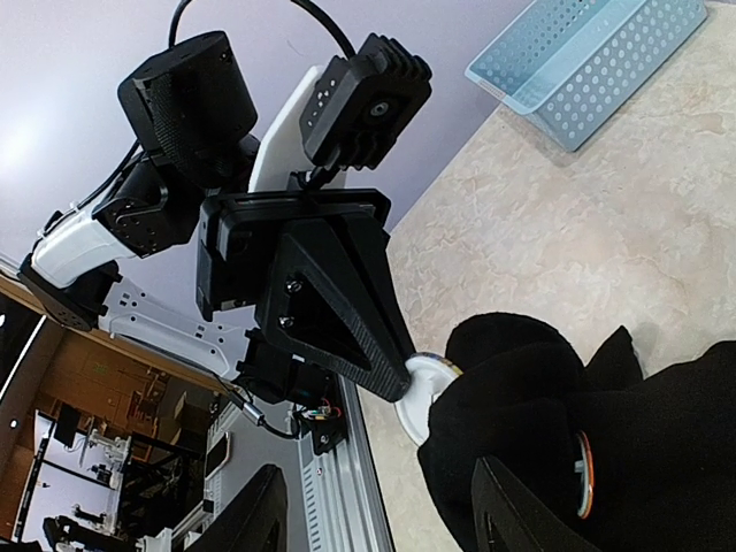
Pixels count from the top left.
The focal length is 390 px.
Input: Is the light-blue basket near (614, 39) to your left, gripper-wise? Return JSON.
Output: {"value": false}
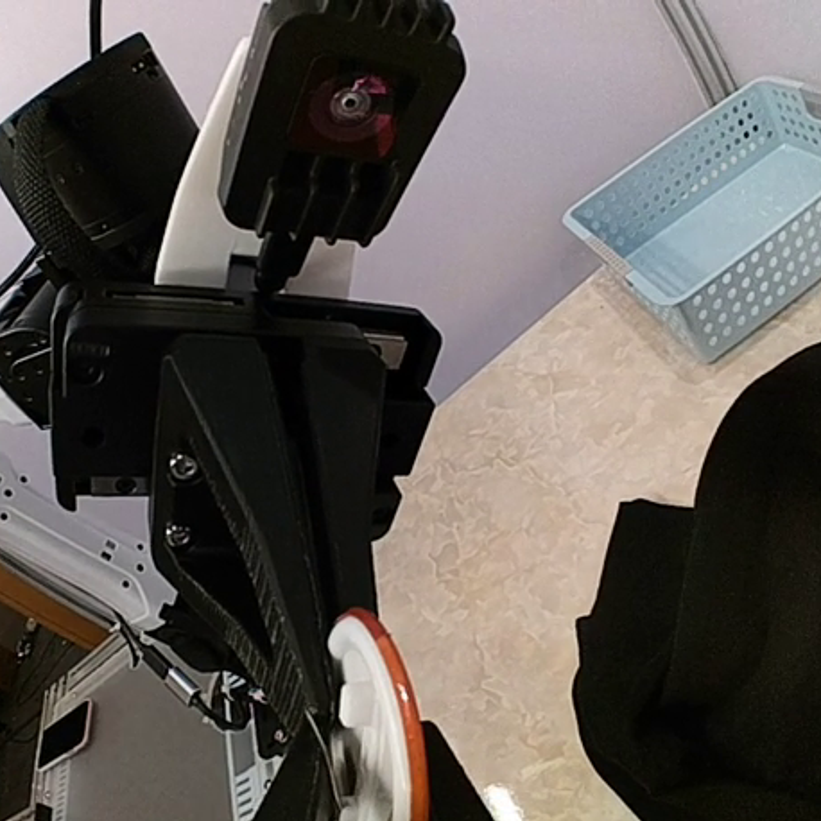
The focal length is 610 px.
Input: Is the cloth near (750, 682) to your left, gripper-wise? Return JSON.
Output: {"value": false}
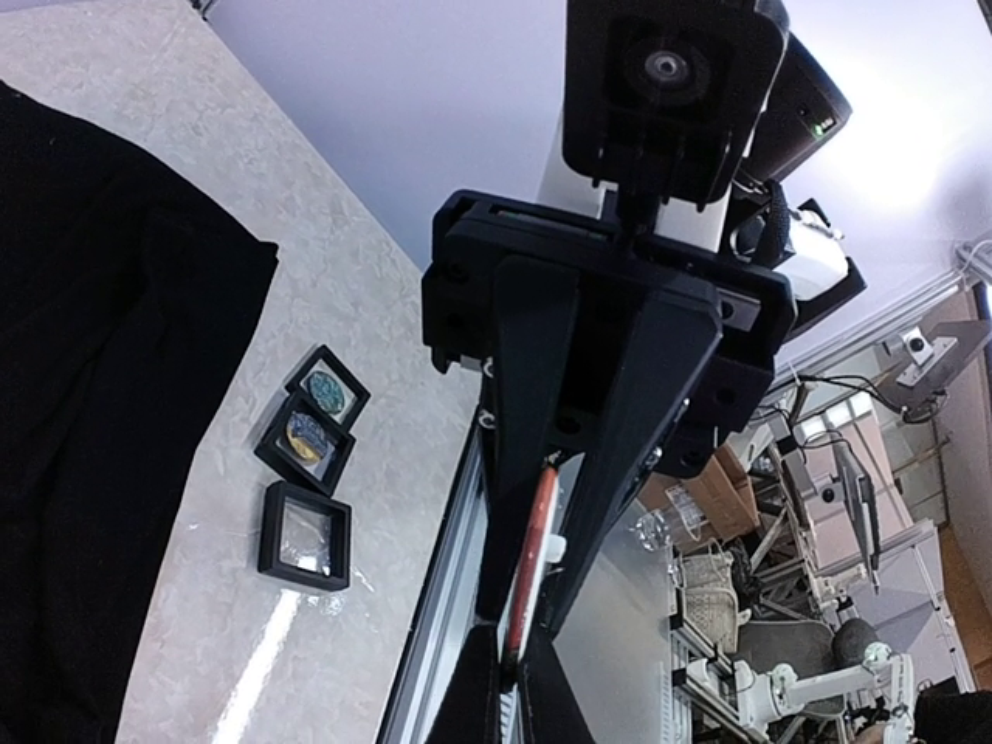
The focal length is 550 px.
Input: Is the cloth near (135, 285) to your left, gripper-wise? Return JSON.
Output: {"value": true}
